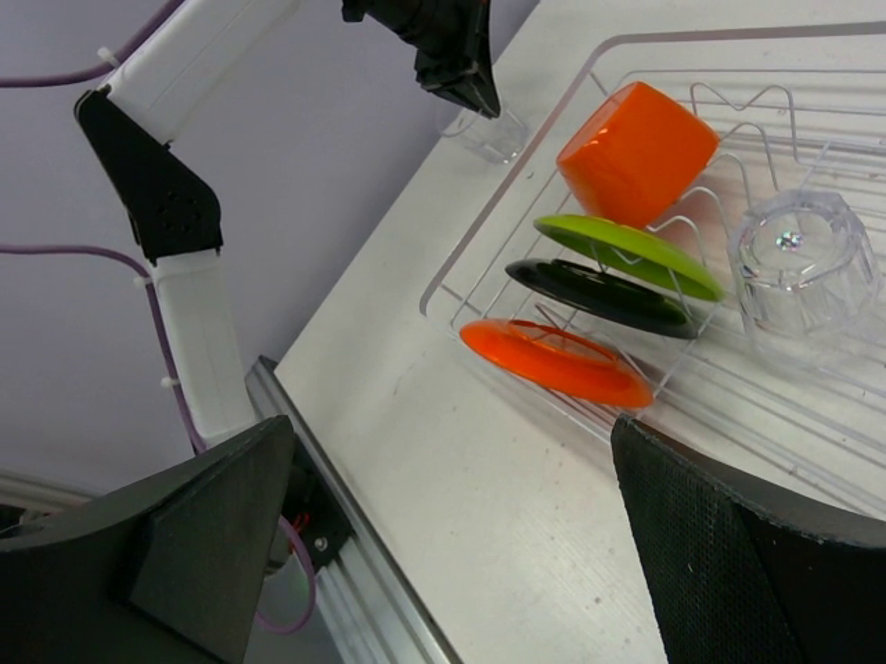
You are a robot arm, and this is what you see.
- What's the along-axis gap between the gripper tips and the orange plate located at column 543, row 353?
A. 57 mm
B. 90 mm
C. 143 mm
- C.
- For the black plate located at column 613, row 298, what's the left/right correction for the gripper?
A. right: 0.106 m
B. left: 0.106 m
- A.
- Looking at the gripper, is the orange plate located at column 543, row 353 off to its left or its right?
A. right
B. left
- A.
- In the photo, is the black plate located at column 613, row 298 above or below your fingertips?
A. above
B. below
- A.
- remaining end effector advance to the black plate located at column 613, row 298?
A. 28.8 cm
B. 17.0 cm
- B.
